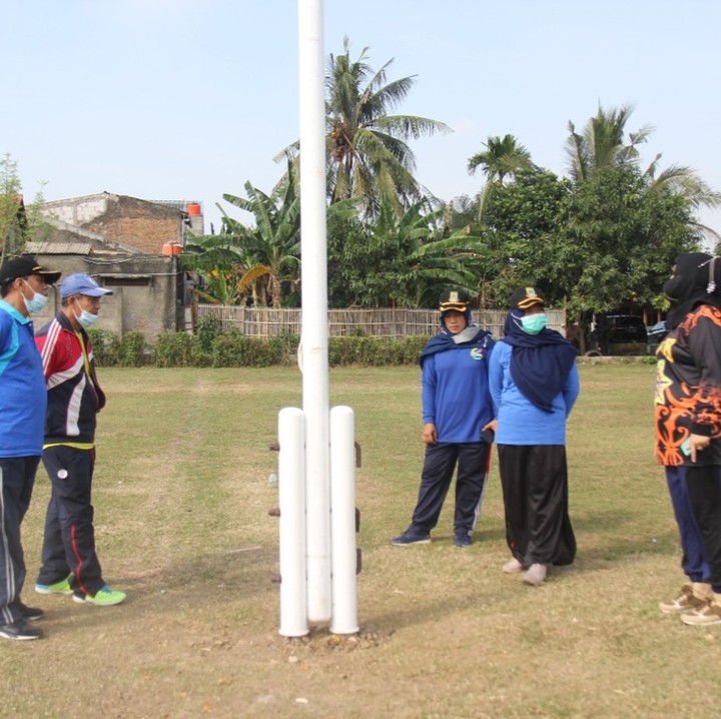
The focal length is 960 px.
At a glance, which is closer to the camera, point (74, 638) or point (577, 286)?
point (74, 638)

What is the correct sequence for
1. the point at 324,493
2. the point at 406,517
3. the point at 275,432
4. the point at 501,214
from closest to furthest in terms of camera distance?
the point at 324,493
the point at 406,517
the point at 275,432
the point at 501,214

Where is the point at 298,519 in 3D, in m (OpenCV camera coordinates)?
(-0.29, 0.76, 4.56)

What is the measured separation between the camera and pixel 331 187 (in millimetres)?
34750

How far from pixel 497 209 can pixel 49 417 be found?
2734 cm

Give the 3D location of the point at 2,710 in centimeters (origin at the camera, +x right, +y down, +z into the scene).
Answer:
(-148, 145, 397)

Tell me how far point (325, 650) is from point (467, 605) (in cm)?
107

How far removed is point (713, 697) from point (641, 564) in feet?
7.20

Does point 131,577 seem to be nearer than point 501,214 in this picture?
Yes

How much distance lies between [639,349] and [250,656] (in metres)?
30.1

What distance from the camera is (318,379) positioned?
4.59 m

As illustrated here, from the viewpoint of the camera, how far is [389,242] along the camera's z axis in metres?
28.3

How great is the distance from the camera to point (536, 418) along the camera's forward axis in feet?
19.4

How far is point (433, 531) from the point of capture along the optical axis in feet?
23.6

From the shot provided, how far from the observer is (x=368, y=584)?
18.8 feet

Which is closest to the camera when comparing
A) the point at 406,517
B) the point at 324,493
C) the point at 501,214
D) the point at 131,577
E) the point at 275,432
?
the point at 324,493

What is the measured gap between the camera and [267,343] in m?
27.1

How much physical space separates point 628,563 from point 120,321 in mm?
25180

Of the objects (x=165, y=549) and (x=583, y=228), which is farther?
(x=583, y=228)

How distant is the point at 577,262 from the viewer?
93.6ft

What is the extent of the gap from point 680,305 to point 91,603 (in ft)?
11.9

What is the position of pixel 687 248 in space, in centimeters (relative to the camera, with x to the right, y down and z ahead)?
(1012, -342, 2973)

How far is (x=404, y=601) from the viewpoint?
539 cm
